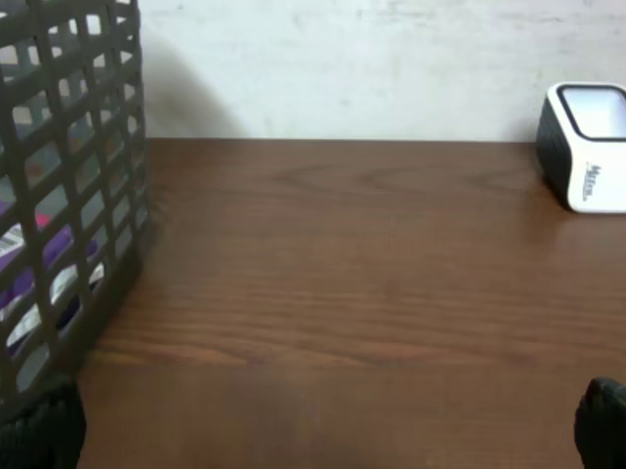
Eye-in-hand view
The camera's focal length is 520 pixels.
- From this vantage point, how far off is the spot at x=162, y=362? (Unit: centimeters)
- The spot at x=162, y=362 sits about 32 centimeters away.
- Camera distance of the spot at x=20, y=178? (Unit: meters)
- It's roughly 0.22 meters from the lens.
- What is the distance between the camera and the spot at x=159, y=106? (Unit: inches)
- That's 23 inches.
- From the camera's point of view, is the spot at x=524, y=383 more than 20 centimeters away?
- Yes
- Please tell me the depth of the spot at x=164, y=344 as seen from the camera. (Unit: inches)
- Looks like 13 inches.
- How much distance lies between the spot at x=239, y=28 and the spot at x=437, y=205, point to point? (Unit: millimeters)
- It comes to 271 millimeters.
